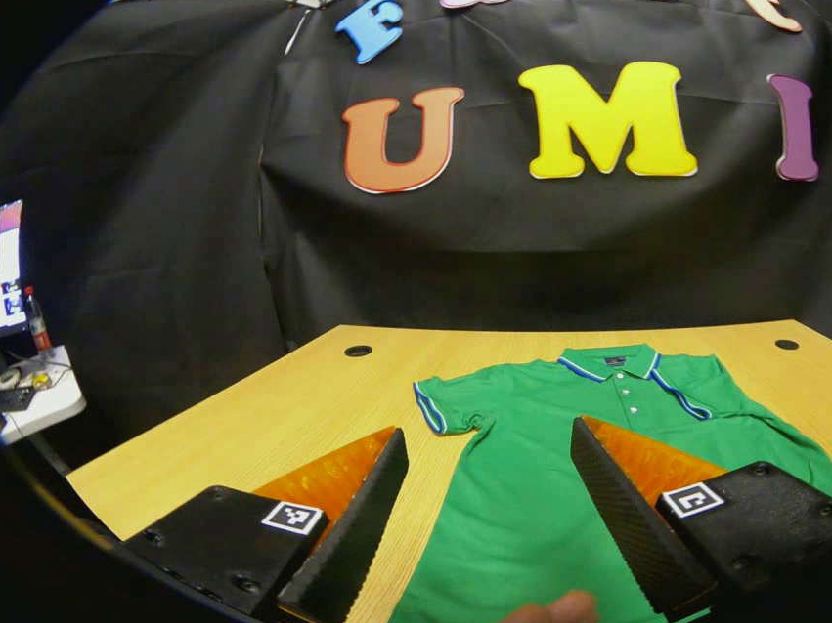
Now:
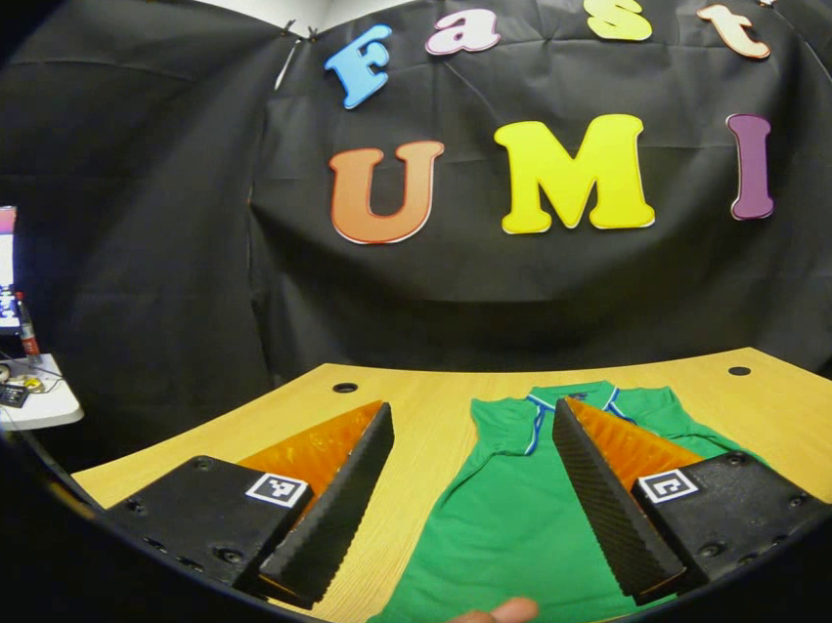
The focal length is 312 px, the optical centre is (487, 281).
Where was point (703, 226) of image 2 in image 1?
[747, 181]
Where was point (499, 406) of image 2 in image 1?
[527, 371]
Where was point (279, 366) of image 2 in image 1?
[293, 332]
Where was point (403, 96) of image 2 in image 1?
[419, 48]
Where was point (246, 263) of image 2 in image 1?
[258, 224]
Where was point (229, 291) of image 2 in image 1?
[239, 254]
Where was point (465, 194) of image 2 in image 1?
[490, 140]
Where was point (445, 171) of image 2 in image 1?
[465, 116]
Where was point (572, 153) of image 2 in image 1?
[605, 97]
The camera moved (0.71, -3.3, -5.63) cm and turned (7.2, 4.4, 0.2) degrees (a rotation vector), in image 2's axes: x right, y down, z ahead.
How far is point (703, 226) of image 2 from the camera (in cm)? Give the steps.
In image 1: (747, 181)
Lens distortion: too large to triangulate
Estimated depth ≈ 54.2 cm
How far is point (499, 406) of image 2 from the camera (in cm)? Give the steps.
In image 1: (527, 371)
Lens distortion: too large to triangulate
Estimated depth ≈ 50.6 cm
